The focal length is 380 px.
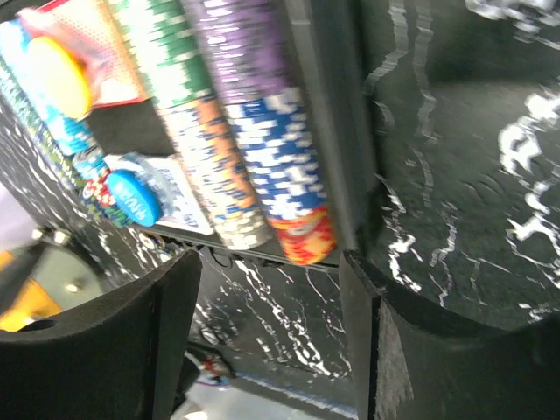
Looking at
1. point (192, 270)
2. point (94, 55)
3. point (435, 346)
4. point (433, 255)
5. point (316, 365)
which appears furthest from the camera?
point (316, 365)

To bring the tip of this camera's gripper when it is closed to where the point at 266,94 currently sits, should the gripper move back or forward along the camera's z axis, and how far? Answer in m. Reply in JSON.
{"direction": "forward", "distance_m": 0.025}

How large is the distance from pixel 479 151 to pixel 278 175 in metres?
0.108

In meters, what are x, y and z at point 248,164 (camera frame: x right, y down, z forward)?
(-0.017, -0.025, 0.206)

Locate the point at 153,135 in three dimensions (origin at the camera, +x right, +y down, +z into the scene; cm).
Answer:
(-8.7, -5.1, 26.3)

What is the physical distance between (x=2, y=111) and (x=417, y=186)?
0.566 metres

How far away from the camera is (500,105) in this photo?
0.182 m

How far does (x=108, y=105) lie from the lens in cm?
25.6

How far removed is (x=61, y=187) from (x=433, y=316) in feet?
2.022

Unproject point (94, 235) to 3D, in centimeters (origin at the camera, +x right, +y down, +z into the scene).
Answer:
(-30.4, 4.2, 62.3)

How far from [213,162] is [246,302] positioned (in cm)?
27.6

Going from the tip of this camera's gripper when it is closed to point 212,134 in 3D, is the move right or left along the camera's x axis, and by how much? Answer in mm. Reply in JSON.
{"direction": "left", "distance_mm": 33}

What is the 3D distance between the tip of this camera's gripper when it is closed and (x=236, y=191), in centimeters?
9.5

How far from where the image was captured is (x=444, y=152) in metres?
0.212

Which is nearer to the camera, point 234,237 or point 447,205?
point 447,205

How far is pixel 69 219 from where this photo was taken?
64.1cm

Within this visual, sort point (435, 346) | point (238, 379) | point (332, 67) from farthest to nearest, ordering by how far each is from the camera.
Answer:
point (238, 379) > point (332, 67) > point (435, 346)

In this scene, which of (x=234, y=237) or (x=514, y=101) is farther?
(x=234, y=237)

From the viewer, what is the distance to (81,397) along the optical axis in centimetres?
6.3

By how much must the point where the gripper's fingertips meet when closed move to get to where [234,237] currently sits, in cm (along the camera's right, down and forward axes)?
(-2.5, -0.1, 10.7)

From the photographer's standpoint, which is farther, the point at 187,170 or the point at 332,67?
the point at 187,170

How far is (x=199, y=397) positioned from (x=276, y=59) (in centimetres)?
93.1

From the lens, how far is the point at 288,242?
9.09 inches

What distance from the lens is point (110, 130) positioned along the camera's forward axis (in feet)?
0.957

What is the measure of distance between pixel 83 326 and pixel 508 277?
0.810 feet

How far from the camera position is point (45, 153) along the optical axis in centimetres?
35.2

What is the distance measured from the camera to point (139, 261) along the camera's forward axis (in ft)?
1.900
